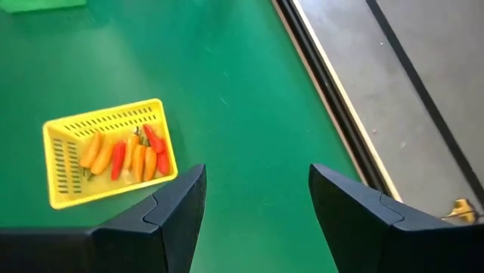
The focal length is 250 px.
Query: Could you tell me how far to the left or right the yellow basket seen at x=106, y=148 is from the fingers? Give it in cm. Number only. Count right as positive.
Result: -21.1
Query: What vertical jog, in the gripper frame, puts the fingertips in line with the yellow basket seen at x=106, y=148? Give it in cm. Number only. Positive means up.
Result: -8.8
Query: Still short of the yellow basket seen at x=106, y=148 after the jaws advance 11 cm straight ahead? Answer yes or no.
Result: yes
